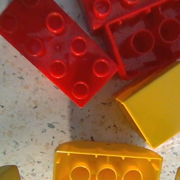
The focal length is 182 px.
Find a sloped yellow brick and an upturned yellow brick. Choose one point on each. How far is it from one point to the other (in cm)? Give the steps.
Sloped yellow brick: pixel (164, 102), depth ≈ 9.2 cm
Upturned yellow brick: pixel (106, 172), depth ≈ 11.0 cm
Offset across the image ≈ 5.1 cm
Depth offset = 11.0 - 9.2 = 1.8 cm
Total distance = sqrt(offset across the image^2 + depth offset^2) = sqrt(5.1^2 + 1.8^2) = 5.4 cm
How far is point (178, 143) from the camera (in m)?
0.131
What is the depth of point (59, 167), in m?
0.105
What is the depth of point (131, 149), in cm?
11.6
